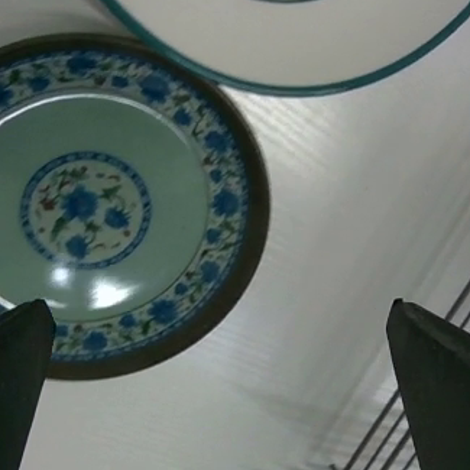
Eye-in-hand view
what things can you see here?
two plates, some thin metal rods, a pale tabletop and the gripper's two dark fingers.
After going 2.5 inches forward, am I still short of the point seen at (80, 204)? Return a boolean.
True
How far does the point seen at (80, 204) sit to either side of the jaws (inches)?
That's 2.4 inches left.
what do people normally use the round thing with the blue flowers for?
it's normally used for serving or eating food.
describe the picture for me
a gripper's view looking down at a pale surface with a blue floral plate on the left, part of a white dish with a teal rim at the top, and thin metal rods at the lower right.
